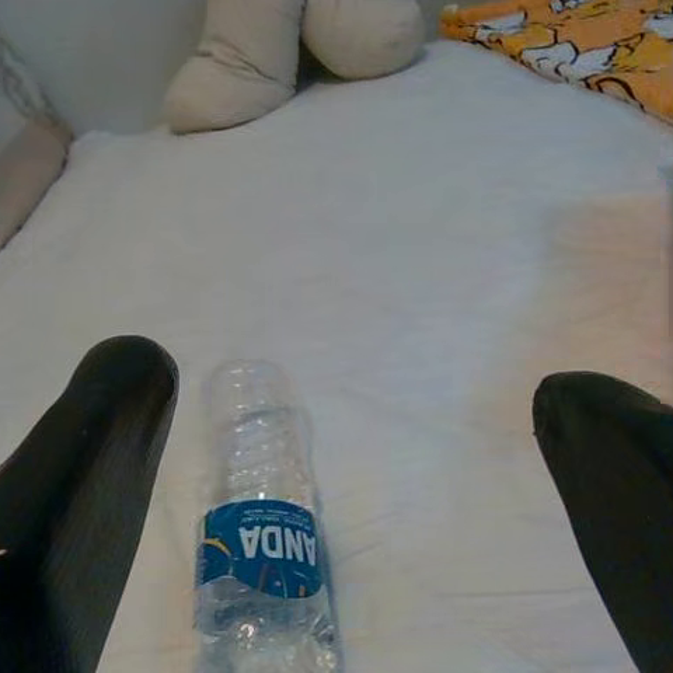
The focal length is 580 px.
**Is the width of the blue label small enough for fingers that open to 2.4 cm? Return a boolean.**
False

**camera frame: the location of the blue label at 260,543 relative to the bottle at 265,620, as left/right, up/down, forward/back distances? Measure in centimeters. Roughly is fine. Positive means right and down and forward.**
+0, -3, +0

